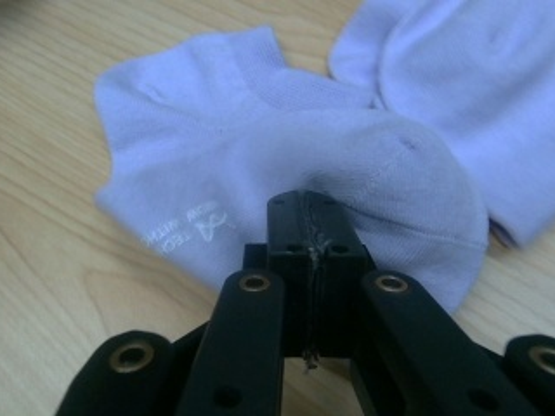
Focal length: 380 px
The camera is separated from the spot at pixel (288, 345) by 8cm.
The depth of the spot at pixel (354, 58) exceeds that of the spot at pixel (474, 182) by 4cm.
Of the spot at pixel (39, 234) and the spot at pixel (82, 39), the one with the larger depth is the spot at pixel (82, 39).
As the crow flies, the spot at pixel (82, 39) to the spot at pixel (340, 189) is 14cm.
In camera coordinates, the spot at pixel (61, 200) has a depth of 13cm.
From the viewpoint of this photo, the spot at pixel (340, 189) is 9cm away.
The 3D distance between the spot at pixel (61, 200) and the spot at pixel (288, 345) comes to 9cm.
